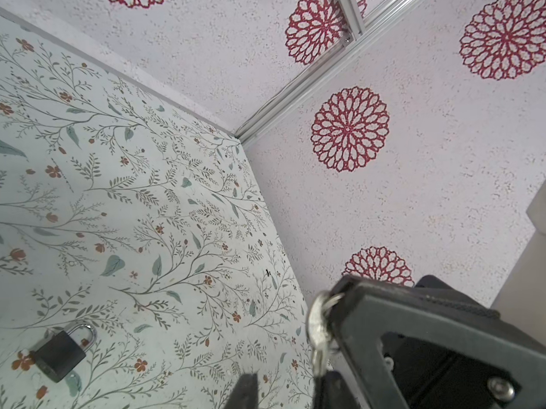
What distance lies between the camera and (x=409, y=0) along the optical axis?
2.212 ft

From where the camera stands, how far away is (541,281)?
0.393 feet

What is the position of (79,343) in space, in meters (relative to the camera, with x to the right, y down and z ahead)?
(-0.191, 0.130, 0.293)

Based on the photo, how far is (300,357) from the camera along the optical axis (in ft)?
1.853

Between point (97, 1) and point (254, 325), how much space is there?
0.569 metres

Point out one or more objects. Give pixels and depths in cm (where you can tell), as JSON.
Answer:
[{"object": "black padlock", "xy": [60, 354], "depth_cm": 26.8}, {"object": "small silver key", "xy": [320, 324]}]

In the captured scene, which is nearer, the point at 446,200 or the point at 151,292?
the point at 151,292

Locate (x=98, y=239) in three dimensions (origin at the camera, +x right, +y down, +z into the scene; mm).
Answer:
(-212, 42, 366)

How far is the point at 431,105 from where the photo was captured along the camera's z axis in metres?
0.642

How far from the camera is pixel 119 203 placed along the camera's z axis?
419 millimetres

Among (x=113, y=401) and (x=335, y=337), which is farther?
(x=113, y=401)

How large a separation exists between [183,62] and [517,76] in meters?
0.684

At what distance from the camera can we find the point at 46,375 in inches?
10.25

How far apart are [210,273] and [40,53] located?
0.385 metres

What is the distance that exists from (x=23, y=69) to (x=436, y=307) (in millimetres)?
534

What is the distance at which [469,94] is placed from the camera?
60.1 centimetres

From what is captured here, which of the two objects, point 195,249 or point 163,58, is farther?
point 163,58

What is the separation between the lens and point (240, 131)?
88.2cm
